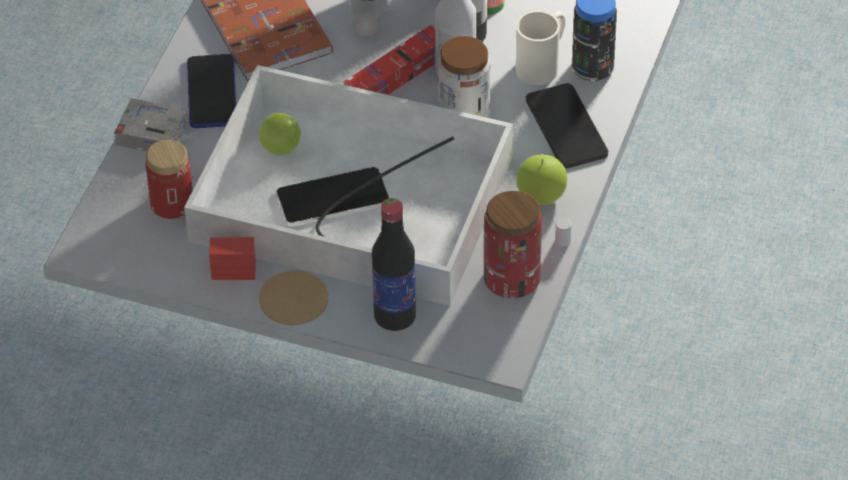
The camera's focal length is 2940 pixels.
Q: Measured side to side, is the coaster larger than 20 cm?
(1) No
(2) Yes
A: 1
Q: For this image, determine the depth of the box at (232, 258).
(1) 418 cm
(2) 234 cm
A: 1
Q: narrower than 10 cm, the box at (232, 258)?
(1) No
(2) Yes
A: 2
